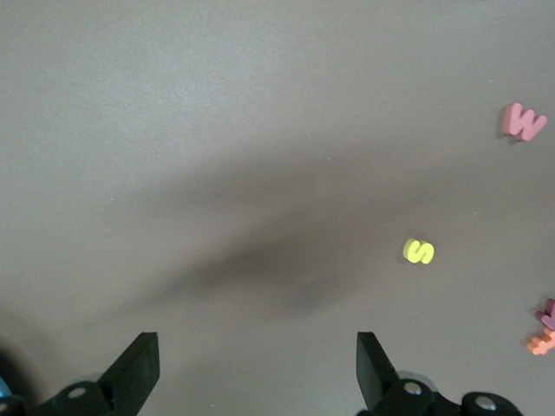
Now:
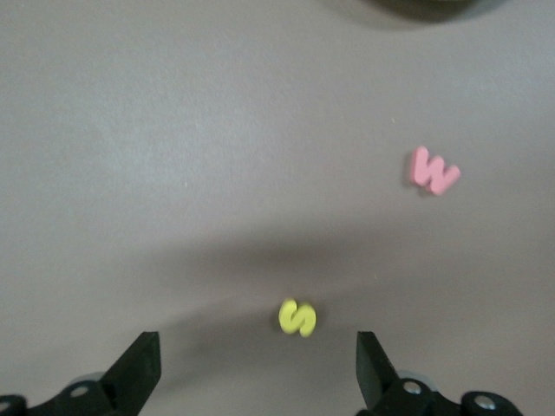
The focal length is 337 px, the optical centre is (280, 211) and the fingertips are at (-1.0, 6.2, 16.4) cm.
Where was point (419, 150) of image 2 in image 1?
[513, 106]
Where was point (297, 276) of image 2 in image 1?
[417, 220]
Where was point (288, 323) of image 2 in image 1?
[413, 255]
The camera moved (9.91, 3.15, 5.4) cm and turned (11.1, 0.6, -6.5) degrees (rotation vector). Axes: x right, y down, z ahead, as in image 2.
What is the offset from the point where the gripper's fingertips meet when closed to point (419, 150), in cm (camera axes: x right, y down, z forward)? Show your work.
In image 1: (513, 106)
Lens distortion: small
With the camera's turn undone = (513, 106) rotated by (-11.1, -0.6, 6.5) degrees = (507, 200)
Disparity in x = 507 − 419 = 88 px
Pixels from centre = 507 − 280 = 227 px
Depth = (focal length × move right − pixels from centre × move ahead) / disparity = (337 × 9.91 − 227 × 5.4) / 88 = (3339.67 − 1225.8) / 88 = 2113.87 / 88 = 24.0 cm
Right of the camera = (x − centre x) × depth / focal length = (419 − 280) × 24.0 / 337 = 9.9 cm
Down from the camera = (y − centre y) × depth / focal length = (150 − 211) × 24.0 / 337 = -4.3 cm
Offset = (right, down, depth) − fingertips = (9.9, -4.3, 24.0) − (-1.0, 6.2, 16.4) = (10.9, -10.5, 7.6) cm
Between the fingers? no
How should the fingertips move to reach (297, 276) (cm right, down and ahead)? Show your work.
In image 1: (417, 220)
Lens distortion: small
With the camera's turn undone = (417, 220) rotated by (-11.1, -0.6, 6.5) degrees = (411, 302)
Disparity in x = 411 − 297 = 114 px
Pixels from centre = 411 − 280 = 131 px
Depth = (focal length × move right − pixels from centre × move ahead) / disparity = (337 × 9.91 − 131 × 5.4) / 114 = (3339.67 − 707.4) / 114 = 2632.27 / 114 = 23.1 cm
Right of the camera = (x − centre x) × depth / focal length = (297 − 280) × 23.1 / 337 = 1.2 cm
Down from the camera = (y − centre y) × depth / focal length = (276 − 211) × 23.1 / 337 = 4.5 cm
Offset = (right, down, depth) − fingertips = (1.2, 4.5, 23.1) − (-1.0, 6.2, 16.4) = (2.2, -1.7, 6.7) cm
Between the fingers? no
